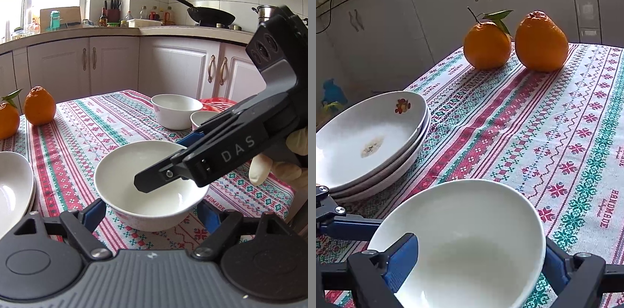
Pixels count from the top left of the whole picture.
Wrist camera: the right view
farther of pixel x=552, y=257 and the tablecloth located at x=598, y=129: tablecloth located at x=598, y=129
pixel x=413, y=22 z distance from camera (cm): 125.3
pixel x=348, y=79 z distance from camera (cm): 180.4
camera-to-pixel x=501, y=244 distance (cm): 15.4
the tablecloth located at x=598, y=129 ↔ pixel x=324, y=71 distance (cm): 184.6
distance between pixel x=348, y=79 and pixel x=413, y=22 (cm): 81.2
pixel x=501, y=244 → pixel x=556, y=178 length (cm): 11.0
pixel x=556, y=178 distance from viewpoint (cm): 24.1
